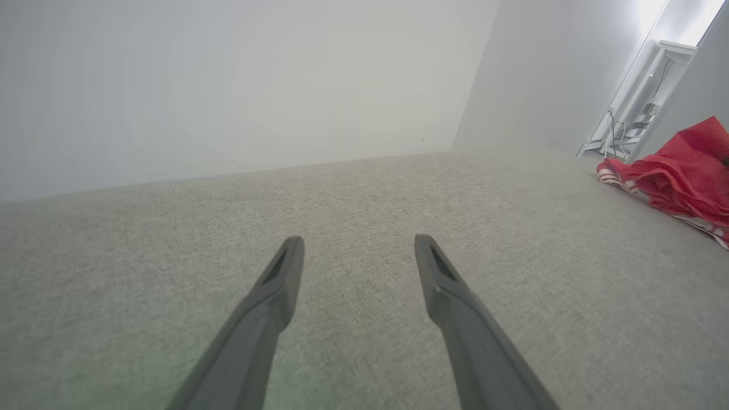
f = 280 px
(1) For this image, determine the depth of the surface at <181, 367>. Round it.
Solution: 0.14 metres or so.
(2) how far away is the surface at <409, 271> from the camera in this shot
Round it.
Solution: Depth: 0.21 metres.
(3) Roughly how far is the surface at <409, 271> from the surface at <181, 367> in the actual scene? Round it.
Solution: About 0.15 metres, straight-line.
